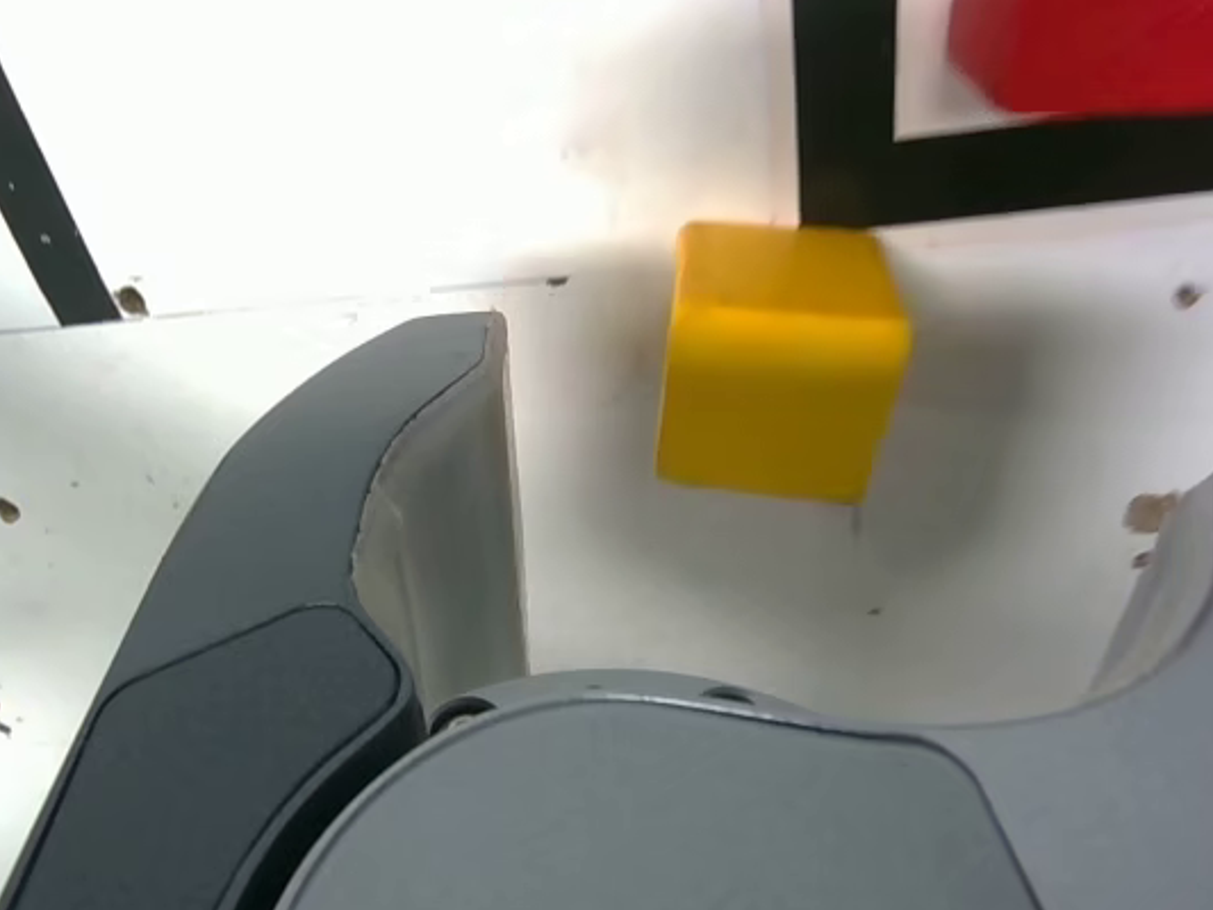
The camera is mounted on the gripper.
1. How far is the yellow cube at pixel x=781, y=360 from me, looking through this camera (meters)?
The range from the camera to the yellow cube at pixel x=781, y=360 is 0.149 meters.
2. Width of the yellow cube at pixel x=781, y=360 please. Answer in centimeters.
From the image, the width of the yellow cube at pixel x=781, y=360 is estimated at 3.8 centimeters.
